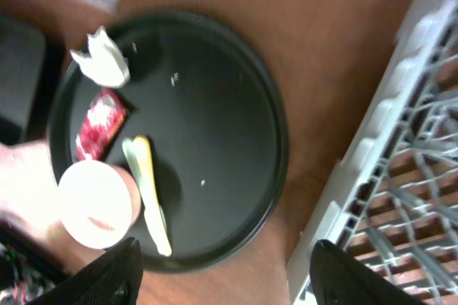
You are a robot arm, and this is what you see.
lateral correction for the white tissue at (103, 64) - Left
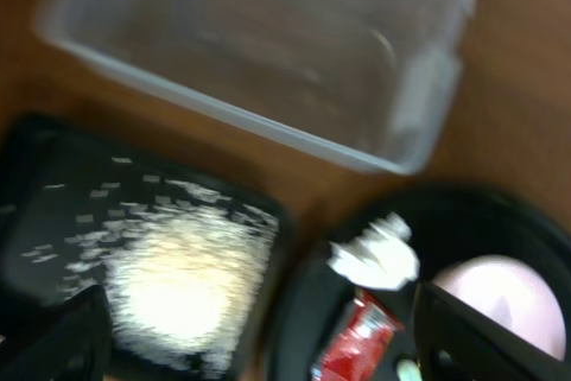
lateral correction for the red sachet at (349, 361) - Right
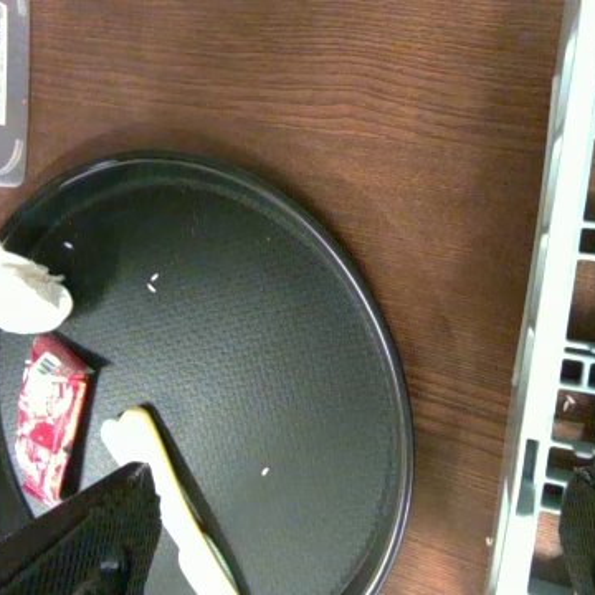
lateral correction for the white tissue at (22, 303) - Left
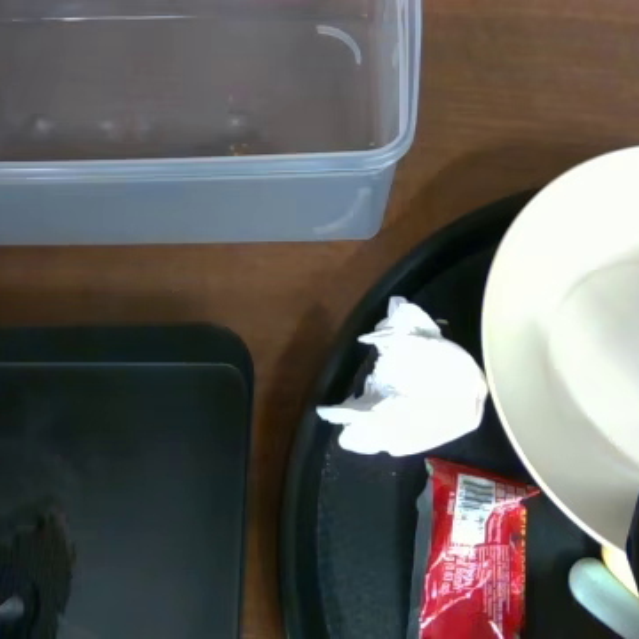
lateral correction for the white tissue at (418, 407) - Right
